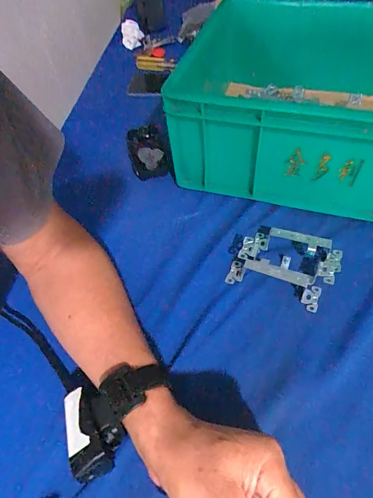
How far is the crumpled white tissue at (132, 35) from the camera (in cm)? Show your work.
Opposite edges: (131, 19), (131, 50)
True size ≈ 7.0 cm
Size in the image = 50 - 19 = 31 px
Focal length ≈ 340 px
Distance from the camera = focal length × true size / size in the image = 340 × 7.0 / 31 = 76.8 cm
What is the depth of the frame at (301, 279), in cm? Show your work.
Opposite edges: (230, 245), (334, 281)
True size ≈ 12.9 cm
Size in the image = √((334 - 230)² + (281 - 245)²) = 110 px
Distance from the camera = focal length × true size / size in the image = 340 × 12.9 / 110 = 39.9 cm
